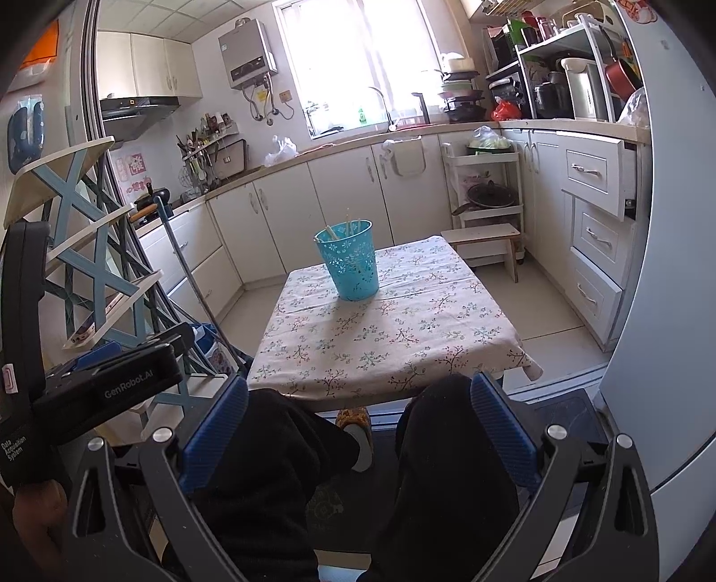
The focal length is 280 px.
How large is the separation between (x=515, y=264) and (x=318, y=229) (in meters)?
1.148

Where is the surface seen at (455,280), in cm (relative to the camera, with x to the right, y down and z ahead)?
(22.2, -4.6, 61.5)

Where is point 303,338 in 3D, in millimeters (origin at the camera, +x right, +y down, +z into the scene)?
(-120, 82, 571)

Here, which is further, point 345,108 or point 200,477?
point 345,108

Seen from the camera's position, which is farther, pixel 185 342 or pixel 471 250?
pixel 471 250

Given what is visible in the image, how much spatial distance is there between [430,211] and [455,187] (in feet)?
0.736

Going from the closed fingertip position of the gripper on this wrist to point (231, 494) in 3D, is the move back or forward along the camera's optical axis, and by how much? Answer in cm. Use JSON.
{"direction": "forward", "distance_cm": 9.1}

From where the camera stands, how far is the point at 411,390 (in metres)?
0.425

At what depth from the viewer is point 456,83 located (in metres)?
1.243

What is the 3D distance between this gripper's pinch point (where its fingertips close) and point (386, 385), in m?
0.319

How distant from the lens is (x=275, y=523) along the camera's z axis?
0.732ft

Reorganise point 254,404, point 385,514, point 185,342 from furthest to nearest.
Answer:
point 385,514 > point 254,404 > point 185,342

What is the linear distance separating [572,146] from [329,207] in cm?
131.5

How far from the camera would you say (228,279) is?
5.759 feet

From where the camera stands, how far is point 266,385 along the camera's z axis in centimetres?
46.4

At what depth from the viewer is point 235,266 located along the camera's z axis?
1847mm

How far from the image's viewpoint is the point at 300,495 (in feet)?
0.942

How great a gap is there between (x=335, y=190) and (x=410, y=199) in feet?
1.412

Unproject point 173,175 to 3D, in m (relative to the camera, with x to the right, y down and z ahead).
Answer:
(-1.593, -1.065, 1.779)

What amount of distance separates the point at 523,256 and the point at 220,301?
6.148ft

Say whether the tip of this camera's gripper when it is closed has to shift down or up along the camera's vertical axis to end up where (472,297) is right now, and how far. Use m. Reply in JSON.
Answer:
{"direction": "up", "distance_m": 0.042}

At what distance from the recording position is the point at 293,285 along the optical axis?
0.802 m

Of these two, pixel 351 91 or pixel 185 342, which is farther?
pixel 351 91

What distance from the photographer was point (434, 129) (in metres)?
1.248

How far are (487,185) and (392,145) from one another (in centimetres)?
56.4

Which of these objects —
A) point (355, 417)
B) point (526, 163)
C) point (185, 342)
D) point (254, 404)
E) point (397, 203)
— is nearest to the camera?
point (185, 342)

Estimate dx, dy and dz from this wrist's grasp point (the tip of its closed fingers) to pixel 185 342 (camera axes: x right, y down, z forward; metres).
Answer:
(-0.120, -0.008, 0.030)
